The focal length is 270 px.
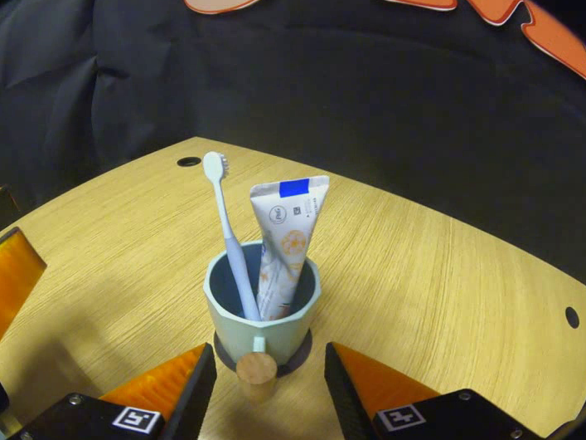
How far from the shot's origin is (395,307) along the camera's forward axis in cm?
27.1

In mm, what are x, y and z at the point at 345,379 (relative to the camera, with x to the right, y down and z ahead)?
(26, 80, 98)

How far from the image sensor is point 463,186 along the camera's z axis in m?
0.381

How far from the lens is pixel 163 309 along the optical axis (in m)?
0.238

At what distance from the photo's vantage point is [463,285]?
30.2 centimetres

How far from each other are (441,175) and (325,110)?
0.782ft

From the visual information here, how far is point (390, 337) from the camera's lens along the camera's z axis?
0.781 feet

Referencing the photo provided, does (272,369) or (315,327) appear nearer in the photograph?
(272,369)

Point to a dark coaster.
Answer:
(299,352)

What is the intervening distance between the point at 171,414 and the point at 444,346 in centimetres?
27.8

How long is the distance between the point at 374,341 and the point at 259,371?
0.171m

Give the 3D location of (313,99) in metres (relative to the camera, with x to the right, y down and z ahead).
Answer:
(0.043, -0.250, 0.440)

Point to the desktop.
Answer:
(437,279)

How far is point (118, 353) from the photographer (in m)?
0.184

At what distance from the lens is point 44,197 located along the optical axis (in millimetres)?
474

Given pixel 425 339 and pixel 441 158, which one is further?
pixel 441 158

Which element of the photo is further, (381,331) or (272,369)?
(381,331)

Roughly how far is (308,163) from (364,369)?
1.567 ft

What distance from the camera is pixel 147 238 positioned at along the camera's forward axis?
32.7 cm
